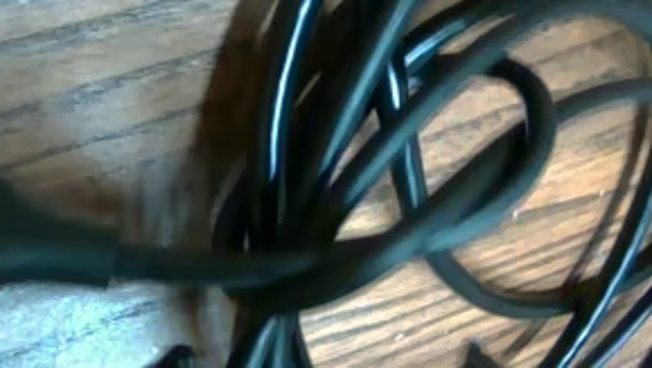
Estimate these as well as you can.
nearer to lens (the spot at (89, 330) / the spot at (576, 206)) ... spot at (89, 330)
nearer to lens (the spot at (330, 335) / the spot at (260, 138)) ... spot at (260, 138)
closer to viewer the spot at (409, 174) vs the spot at (37, 233) ... spot at (37, 233)
3D dist the spot at (260, 138) to the spot at (89, 330) (cm) ... 3.8
distance camera to the spot at (195, 55) (cm) ... 9.4
spatial distance the spot at (576, 206) to the spot at (330, 335) (cm) ... 5.8
the spot at (409, 174)–the spot at (195, 55) distance (cm) ... 3.8
